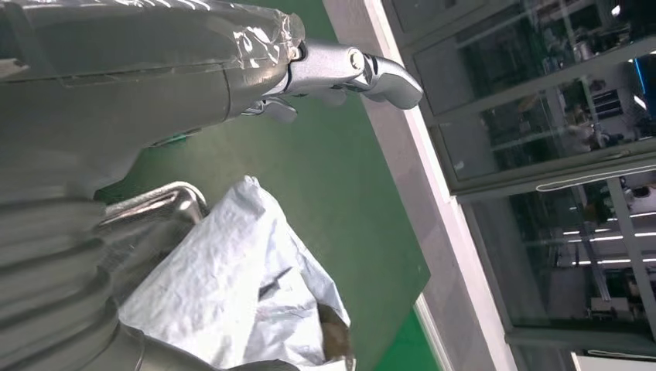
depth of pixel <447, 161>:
2.566 m
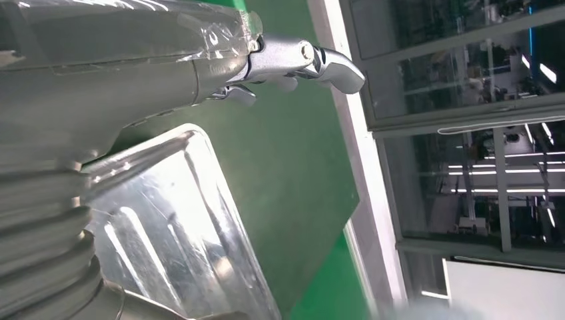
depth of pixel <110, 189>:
0.219 m
